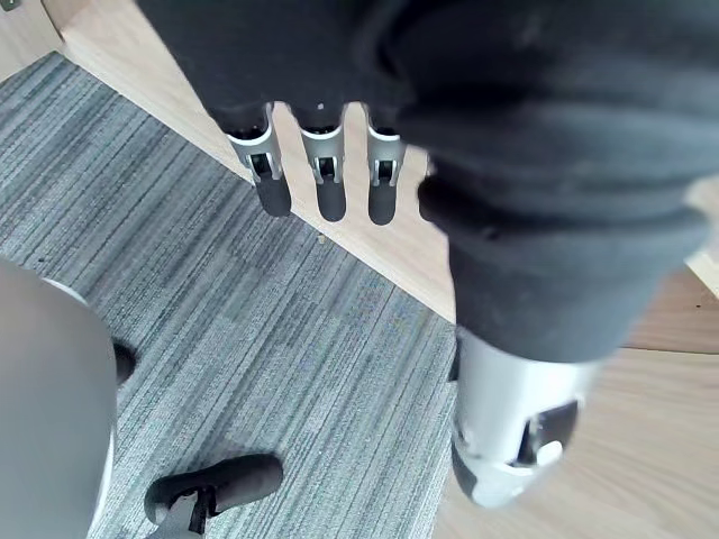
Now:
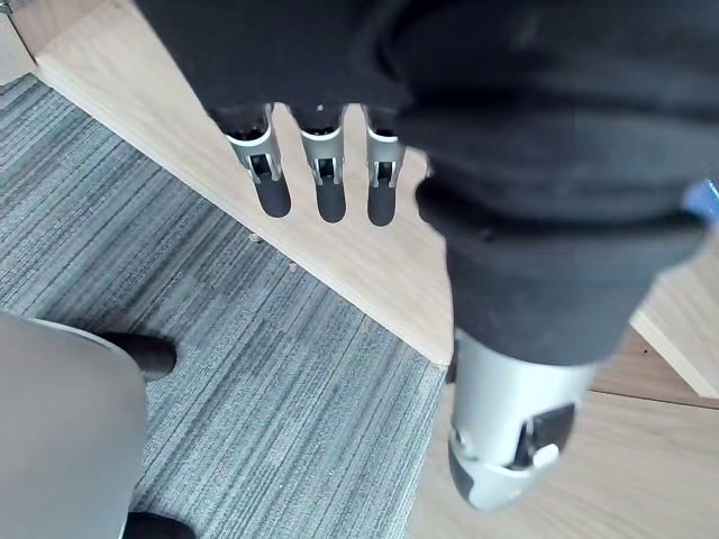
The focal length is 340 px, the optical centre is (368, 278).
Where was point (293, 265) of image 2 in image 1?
[322, 237]
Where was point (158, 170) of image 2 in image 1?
[186, 144]
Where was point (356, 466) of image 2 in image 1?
[392, 433]
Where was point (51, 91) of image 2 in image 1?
[77, 69]
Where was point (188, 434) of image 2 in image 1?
[230, 403]
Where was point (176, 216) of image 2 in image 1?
[206, 191]
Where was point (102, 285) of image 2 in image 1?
[140, 261]
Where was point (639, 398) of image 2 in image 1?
[693, 354]
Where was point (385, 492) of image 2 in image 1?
[421, 458]
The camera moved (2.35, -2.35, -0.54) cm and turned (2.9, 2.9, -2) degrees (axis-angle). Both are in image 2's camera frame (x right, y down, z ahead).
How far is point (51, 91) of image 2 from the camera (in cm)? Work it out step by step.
Match in image 1: (77, 69)
Lens distortion: small
Corrected for the turn = (77, 69) rotated by (-2.9, -2.9, 2) degrees = (63, 73)
Shift in y = 73 − 91 = -18 px
Pixels from centre = 73 − 278 = -205 px
Depth = (focal length × move down − pixels from centre × move ahead) / shift = (340 × (-2.35) − (-205) × (-0.54)) / (-18) = (-799 − 110.7) / (-18) = -909.7 / (-18) = 50.5 cm
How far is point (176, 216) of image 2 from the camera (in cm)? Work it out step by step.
Match in image 1: (206, 191)
Lens distortion: small
Corrected for the turn = (206, 191) rotated by (-2.9, -2.9, 2) degrees = (189, 201)
Shift in y = 201 − 216 = -15 px
Pixels from centre = 201 − 278 = -77 px
Depth = (focal length × move down − pixels from centre × move ahead) / shift = (340 × (-2.35) − (-77) × (-0.54)) / (-15) = (-799 − 41.58) / (-15) = -840.58 / (-15) = 56.0 cm
